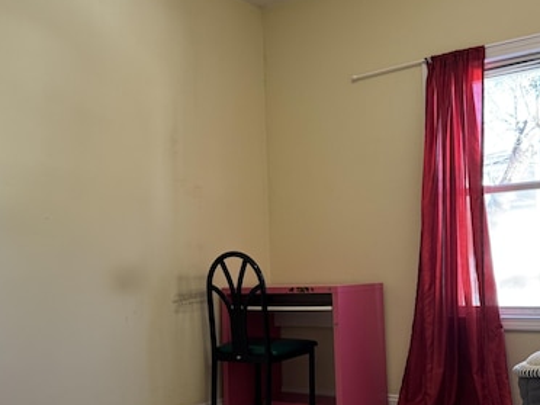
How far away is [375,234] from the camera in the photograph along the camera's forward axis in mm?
3673

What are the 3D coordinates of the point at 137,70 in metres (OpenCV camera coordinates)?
(-0.70, -0.69, 3.35)

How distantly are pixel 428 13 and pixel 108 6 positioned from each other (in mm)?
1774

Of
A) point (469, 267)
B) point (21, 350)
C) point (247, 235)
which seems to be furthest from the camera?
point (247, 235)

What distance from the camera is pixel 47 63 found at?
291 centimetres

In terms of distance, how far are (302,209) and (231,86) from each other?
0.90 m

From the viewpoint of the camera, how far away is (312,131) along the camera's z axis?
157 inches

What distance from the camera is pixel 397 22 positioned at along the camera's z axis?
371 centimetres

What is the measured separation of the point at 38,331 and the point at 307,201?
1.85 metres

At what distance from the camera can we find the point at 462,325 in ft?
10.6

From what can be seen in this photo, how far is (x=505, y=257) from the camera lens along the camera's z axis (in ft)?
10.8

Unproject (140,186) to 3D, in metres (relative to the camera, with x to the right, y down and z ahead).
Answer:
(-0.68, -0.08, 3.28)

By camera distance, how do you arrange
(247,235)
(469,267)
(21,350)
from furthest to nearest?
(247,235) → (469,267) → (21,350)

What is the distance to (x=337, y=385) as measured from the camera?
313 centimetres

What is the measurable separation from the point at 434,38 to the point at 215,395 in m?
2.36

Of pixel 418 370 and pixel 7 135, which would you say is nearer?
pixel 7 135

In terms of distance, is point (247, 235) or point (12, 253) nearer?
point (12, 253)

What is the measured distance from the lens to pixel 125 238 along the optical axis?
3163mm

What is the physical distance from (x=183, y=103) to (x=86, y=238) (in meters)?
1.04

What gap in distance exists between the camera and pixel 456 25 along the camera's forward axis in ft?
11.5

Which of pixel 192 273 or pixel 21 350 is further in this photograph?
pixel 192 273

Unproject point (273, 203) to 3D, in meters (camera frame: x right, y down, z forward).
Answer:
(0.03, 0.01, 4.12)

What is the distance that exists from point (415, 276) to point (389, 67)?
125cm
